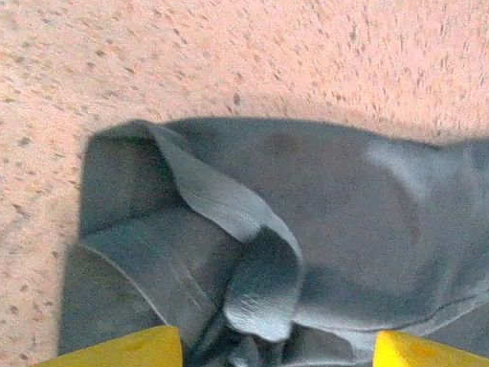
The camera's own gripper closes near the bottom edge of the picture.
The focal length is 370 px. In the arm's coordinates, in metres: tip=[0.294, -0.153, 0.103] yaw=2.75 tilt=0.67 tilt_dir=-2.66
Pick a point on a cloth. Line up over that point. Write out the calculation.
Cloth: at (285, 240)
Going straight down, the gripper lands at: (191, 291)
Error right in the image ~ 0.030 m
Error up in the image ~ 0.024 m
Image right, in the arm's axes = (cos(yaw), sin(yaw)) = (cos(2.75), sin(2.75)) = (-0.924, 0.382)
Image up, in the arm's axes = (-sin(yaw), cos(yaw)) = (-0.382, -0.924)
Move = error right * image right + error up * image up = 0.030 * (-0.924, 0.382) + 0.024 * (-0.382, -0.924) = (-0.037, -0.011) m
New position = tip + move = (0.294, -0.153) + (-0.037, -0.011) = (0.257, -0.164) m
Distance to move = sqrt((-0.037)**2 + (-0.011)**2) = 0.039 m
Lined up already (within 0.02 m)? 0.039 >= 0.02, so no
